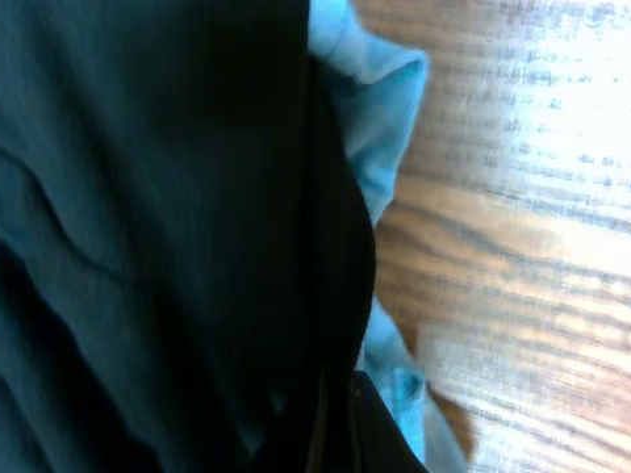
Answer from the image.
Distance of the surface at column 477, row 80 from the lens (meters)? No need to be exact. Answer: about 0.09 meters
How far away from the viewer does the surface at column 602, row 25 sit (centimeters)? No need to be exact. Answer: about 9 centimeters
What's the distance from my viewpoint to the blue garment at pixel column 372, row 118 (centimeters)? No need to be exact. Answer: about 10 centimeters
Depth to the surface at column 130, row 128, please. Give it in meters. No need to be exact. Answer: about 0.07 meters
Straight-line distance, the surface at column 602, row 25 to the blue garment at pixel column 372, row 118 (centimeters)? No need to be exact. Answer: about 5 centimeters
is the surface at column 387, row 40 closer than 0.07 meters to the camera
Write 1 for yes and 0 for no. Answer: 0
